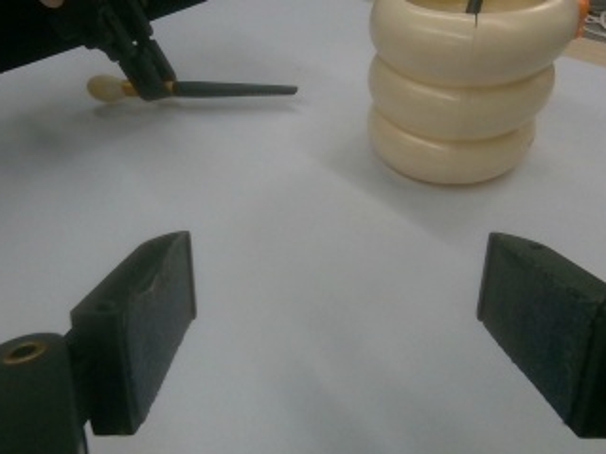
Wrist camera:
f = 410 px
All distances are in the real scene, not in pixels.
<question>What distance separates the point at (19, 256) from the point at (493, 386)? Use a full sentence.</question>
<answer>The distance from the point at (19, 256) to the point at (493, 386) is 26.4 cm.</answer>
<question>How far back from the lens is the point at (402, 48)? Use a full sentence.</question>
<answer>Along the camera's viewing axis, the point at (402, 48) is 20.7 cm out.</answer>
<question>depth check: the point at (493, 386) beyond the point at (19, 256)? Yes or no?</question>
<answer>no</answer>
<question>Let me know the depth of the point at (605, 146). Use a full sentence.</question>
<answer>The depth at the point at (605, 146) is 27.0 cm.</answer>
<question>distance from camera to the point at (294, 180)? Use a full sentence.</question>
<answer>Measured from the camera, the point at (294, 180) is 27.1 cm away.</answer>
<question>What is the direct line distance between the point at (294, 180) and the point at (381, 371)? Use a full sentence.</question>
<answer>Measured point to point, the point at (294, 180) and the point at (381, 371) are 13.7 cm apart.</answer>
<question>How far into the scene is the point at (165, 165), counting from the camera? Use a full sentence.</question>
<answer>The photo places the point at (165, 165) at a depth of 29.4 cm.</answer>
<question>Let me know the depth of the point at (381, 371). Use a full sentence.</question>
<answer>Looking through the camera, the point at (381, 371) is about 18.0 cm away.</answer>
